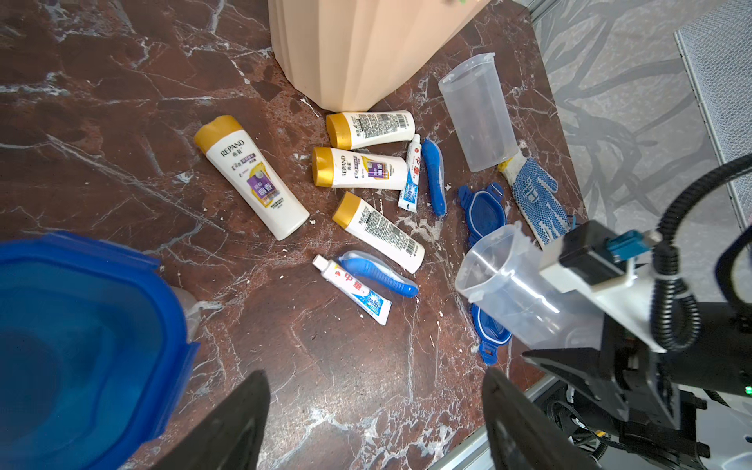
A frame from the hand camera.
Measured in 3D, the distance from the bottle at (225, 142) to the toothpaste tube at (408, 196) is 8.5 in.
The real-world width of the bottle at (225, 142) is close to 1.5 in.
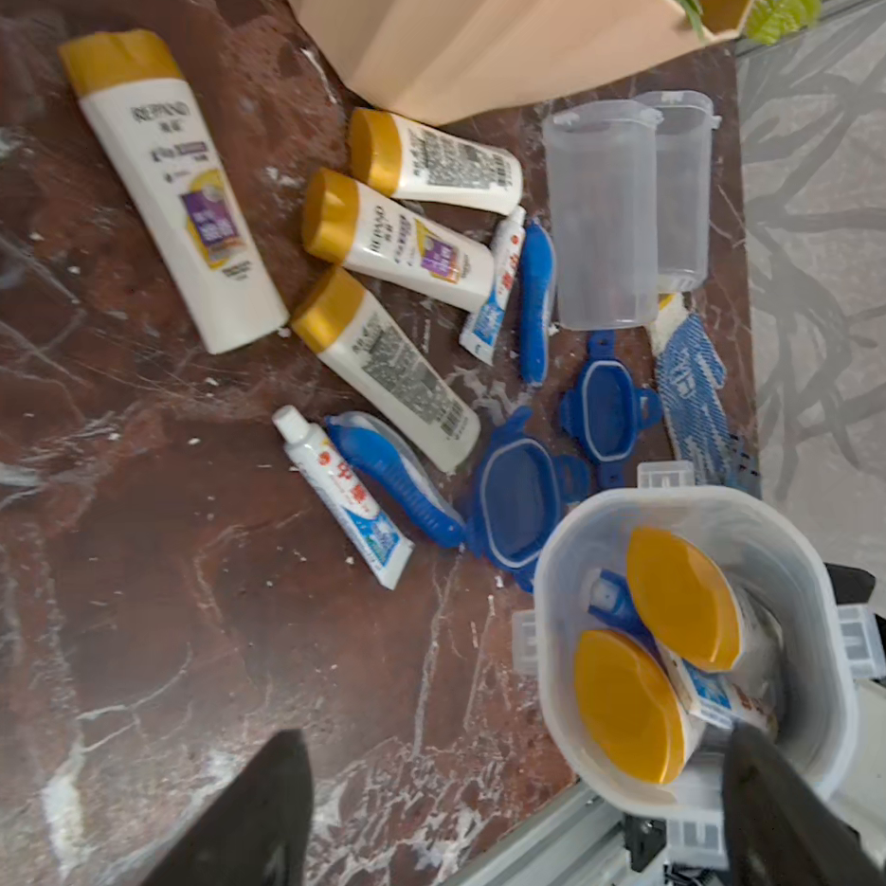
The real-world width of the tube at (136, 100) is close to 1.5 in.
